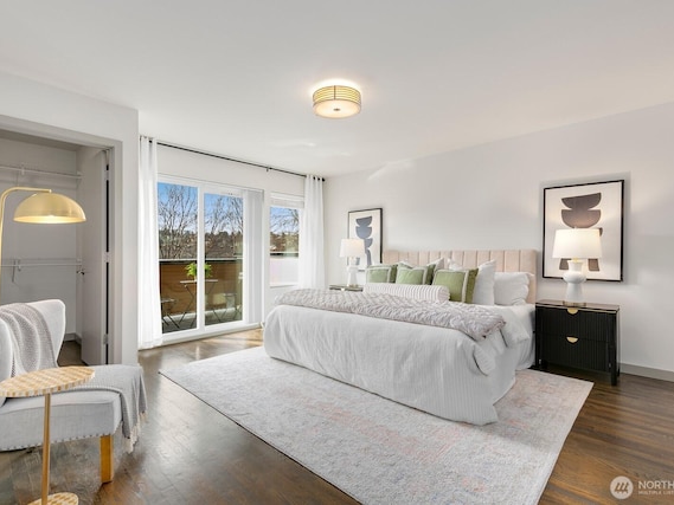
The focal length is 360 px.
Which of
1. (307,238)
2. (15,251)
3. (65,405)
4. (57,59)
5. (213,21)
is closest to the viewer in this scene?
(65,405)

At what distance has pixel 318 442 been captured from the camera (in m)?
2.24

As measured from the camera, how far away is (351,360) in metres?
3.11

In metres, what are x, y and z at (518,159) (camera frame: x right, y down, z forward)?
(2.13, -1.10, 4.24)

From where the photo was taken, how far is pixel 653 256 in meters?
3.38

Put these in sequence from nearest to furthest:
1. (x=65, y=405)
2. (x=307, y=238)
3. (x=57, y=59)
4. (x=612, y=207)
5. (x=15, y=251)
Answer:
(x=65, y=405) → (x=57, y=59) → (x=612, y=207) → (x=15, y=251) → (x=307, y=238)

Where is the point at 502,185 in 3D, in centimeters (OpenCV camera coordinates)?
(200, -81, 436)

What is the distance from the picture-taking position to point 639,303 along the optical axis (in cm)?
346

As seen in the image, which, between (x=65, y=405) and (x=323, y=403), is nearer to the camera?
(x=65, y=405)

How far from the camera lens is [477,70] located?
2742 millimetres

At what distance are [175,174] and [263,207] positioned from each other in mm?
1352

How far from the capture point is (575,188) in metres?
3.80

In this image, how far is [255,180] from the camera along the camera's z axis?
5605 mm

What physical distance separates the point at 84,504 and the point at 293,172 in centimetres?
505

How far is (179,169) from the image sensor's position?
4806 millimetres

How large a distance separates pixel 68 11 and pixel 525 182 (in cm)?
431

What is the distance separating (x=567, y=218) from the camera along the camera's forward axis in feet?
12.6

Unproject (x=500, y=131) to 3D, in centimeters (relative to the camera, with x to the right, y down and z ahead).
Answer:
(185, -137, 409)

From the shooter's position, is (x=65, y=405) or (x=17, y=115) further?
(x=17, y=115)

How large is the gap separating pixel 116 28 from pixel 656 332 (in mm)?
4986

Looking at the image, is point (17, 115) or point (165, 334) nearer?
point (17, 115)

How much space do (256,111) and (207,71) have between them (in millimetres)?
790

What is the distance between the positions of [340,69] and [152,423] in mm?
2878
